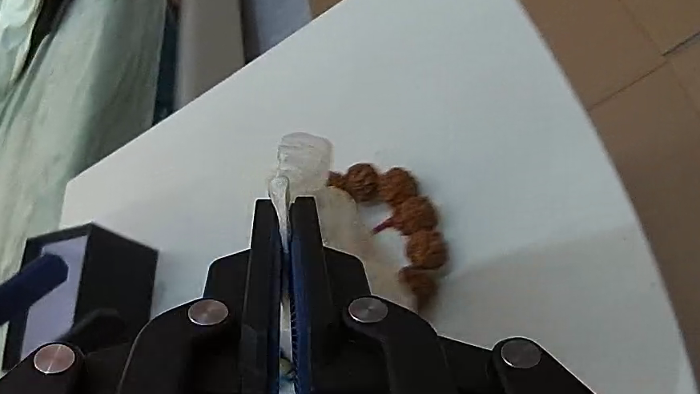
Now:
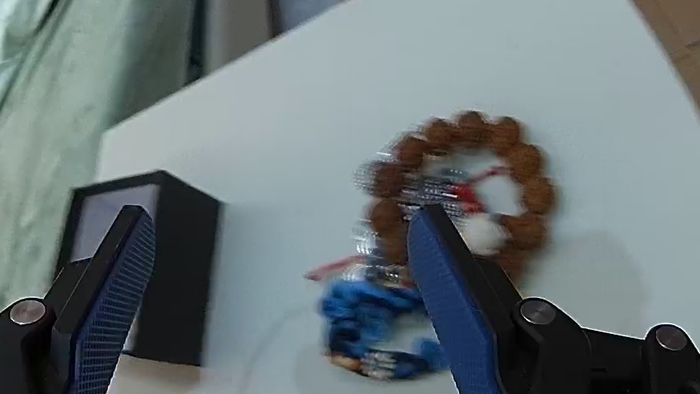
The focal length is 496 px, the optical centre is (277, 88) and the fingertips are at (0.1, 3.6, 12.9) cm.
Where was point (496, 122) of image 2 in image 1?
[387, 175]
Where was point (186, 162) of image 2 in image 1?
[131, 212]
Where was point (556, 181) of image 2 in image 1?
[445, 235]
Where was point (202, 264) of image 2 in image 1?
[137, 311]
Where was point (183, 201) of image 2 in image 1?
[114, 252]
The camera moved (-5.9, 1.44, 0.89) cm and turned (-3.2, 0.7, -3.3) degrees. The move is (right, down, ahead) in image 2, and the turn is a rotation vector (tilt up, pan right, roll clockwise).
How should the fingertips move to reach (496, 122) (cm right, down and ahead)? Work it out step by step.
In image 1: (387, 175)
Lens distortion: too large to triangulate
Estimated depth ~ 22.3 cm
Right of the camera ~ 10.6 cm
Down from the camera ~ 1.7 cm
Offset = (right, down, depth) - fingertips = (10.6, 1.7, 22.3) - (0.1, 3.6, 12.9) = (10.5, -1.9, 9.4) cm
Between the fingers? no
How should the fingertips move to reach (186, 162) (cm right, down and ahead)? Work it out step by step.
In image 1: (131, 212)
Lens distortion: too large to triangulate
Estimated depth ~ 37.8 cm
Right of the camera ~ -7.1 cm
Down from the camera ~ 5.8 cm
Offset = (right, down, depth) - fingertips = (-7.1, 5.8, 37.8) - (0.1, 3.6, 12.9) = (-7.2, 2.2, 24.9) cm
Between the fingers? no
